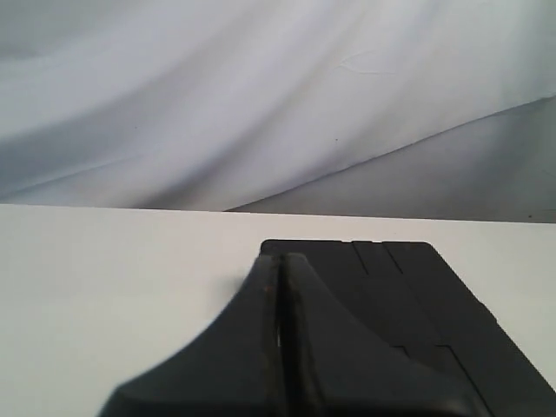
what depth is the spot at column 200, row 303 at
(in cm) Reply in plain English. I'd estimate 48.0 cm.
Is the spot at column 44, row 41 in excess of 40 cm from the lens? Yes
If you stretched a string from the spot at column 200, row 303 straight to the case seen at column 417, row 304, how long would it be in cm? Reply in plain English. Looks like 23.1 cm.
